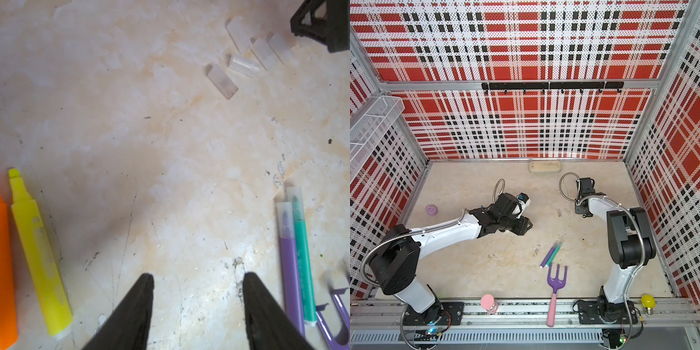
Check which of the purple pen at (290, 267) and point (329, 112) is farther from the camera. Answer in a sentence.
In terms of distance to the camera, between the purple pen at (290, 267) and point (329, 112) the larger belongs to point (329, 112).
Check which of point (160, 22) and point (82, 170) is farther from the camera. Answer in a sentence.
In terms of distance to the camera, between point (160, 22) and point (82, 170) the larger belongs to point (160, 22).
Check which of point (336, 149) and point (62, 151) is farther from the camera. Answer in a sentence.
In terms of distance to the camera, between point (336, 149) and point (62, 151) the larger belongs to point (336, 149).
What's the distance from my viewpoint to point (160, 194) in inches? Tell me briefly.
In camera coordinates, point (160, 194) has a depth of 7.5 inches.
